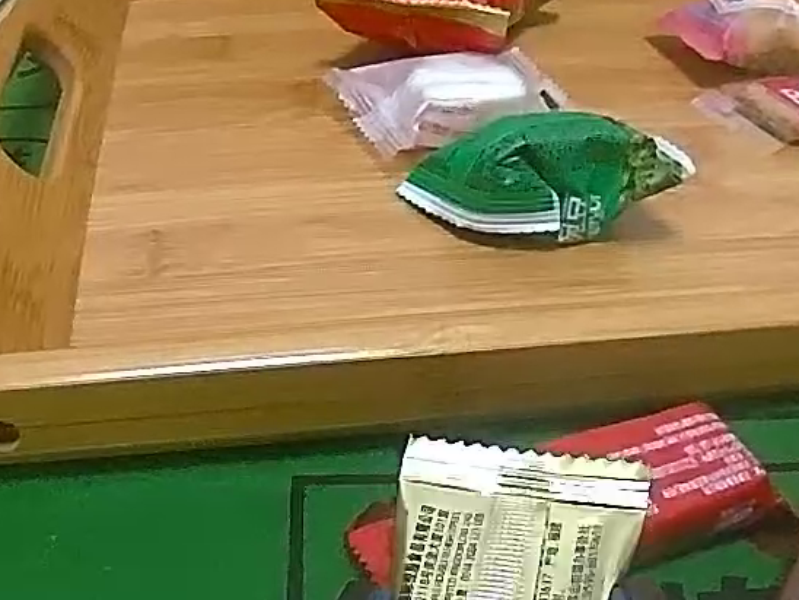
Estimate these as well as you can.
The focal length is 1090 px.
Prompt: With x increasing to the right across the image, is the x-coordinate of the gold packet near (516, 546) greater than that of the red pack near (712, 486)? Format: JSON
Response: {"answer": "no"}

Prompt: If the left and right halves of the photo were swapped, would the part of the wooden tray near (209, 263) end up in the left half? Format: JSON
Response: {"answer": "no"}

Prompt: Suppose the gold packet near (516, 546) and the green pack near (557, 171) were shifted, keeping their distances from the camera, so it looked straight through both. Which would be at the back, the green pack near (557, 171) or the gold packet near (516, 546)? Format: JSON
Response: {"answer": "the green pack"}

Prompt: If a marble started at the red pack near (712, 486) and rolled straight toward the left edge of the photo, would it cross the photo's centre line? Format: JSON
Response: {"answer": "yes"}

